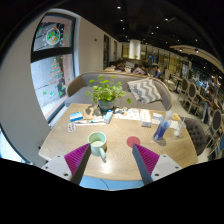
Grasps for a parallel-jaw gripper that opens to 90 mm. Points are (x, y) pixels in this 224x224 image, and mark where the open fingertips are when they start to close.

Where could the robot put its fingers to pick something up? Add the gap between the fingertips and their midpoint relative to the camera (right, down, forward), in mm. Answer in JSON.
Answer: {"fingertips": [[162, 114], [173, 117]], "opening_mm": 78, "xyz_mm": [316, 26, 421]}

